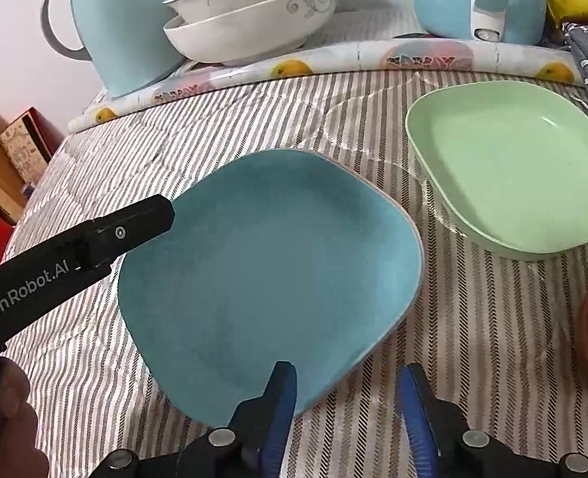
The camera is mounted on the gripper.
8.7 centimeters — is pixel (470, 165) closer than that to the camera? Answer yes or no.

No.

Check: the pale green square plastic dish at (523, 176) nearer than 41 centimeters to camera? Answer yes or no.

Yes.

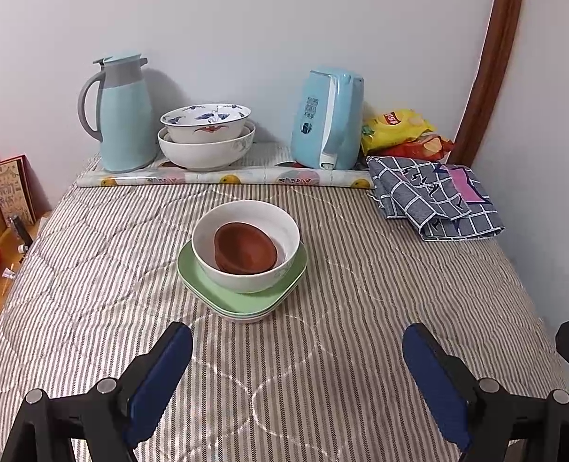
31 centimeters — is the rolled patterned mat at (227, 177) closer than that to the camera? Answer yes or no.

No.

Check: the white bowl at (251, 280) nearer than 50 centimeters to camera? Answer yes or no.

Yes.

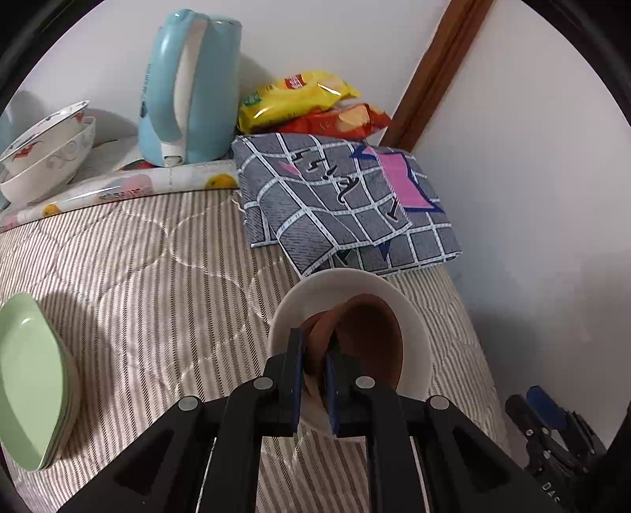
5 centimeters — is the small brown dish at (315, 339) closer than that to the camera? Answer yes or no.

No.

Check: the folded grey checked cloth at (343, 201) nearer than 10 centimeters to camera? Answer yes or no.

No.

